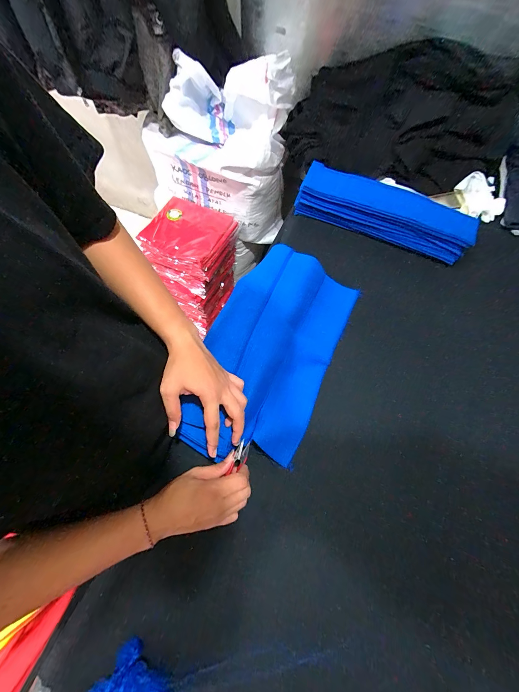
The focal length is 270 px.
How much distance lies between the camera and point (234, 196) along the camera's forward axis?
983 mm

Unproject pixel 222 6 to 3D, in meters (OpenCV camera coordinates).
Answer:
(-0.103, -0.954, 0.747)

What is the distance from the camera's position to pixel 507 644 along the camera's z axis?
0.400 m

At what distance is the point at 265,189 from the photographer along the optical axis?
0.952 meters

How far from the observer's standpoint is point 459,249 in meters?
0.618

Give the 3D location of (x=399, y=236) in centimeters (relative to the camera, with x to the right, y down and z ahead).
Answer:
(34.0, -26.4, 64.4)

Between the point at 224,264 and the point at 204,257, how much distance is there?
0.230 m

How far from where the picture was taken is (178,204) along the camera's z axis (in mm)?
1070

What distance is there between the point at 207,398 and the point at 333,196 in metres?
0.568

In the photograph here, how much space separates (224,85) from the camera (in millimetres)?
856

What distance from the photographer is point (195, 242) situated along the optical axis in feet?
3.317

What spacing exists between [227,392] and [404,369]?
2.543 ft

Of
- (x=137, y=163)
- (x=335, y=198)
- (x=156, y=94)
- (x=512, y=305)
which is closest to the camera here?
(x=335, y=198)

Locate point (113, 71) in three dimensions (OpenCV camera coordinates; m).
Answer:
(-0.439, -0.828, 0.802)

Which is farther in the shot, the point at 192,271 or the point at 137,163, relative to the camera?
the point at 137,163

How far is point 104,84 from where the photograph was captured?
2.702 ft

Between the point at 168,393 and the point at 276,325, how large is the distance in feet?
1.300

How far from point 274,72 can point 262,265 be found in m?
0.601

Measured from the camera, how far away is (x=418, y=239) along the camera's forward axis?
63.3cm

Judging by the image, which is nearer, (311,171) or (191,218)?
(311,171)

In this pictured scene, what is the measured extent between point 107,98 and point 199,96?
0.294 m

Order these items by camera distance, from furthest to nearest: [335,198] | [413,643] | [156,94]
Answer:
[156,94] > [335,198] > [413,643]

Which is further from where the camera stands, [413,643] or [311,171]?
[311,171]
